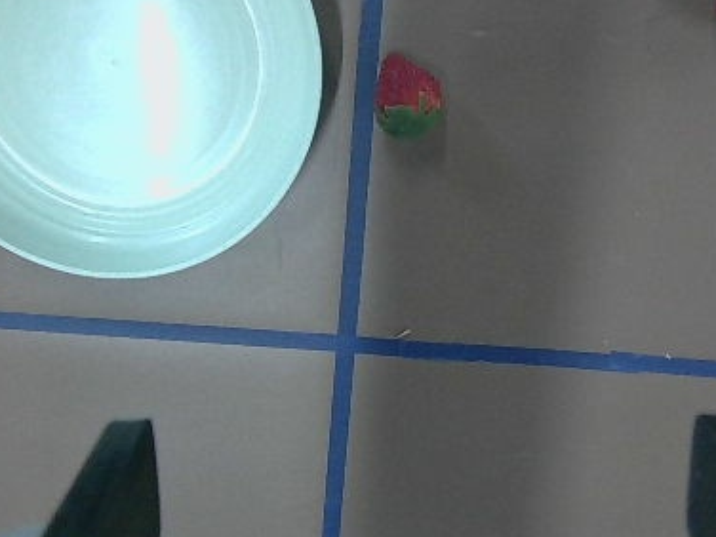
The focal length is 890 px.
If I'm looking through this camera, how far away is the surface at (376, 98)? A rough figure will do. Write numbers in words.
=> Forty centimetres
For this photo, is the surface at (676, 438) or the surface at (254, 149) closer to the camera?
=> The surface at (254, 149)
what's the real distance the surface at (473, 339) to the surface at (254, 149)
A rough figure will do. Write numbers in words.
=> Fifteen centimetres
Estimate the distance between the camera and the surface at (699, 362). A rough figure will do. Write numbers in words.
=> Forty-six centimetres
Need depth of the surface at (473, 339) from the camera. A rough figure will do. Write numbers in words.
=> Forty-six centimetres
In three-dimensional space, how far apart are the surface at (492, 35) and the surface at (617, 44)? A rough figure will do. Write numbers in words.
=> Six centimetres
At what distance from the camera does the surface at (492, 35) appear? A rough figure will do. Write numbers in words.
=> Forty centimetres
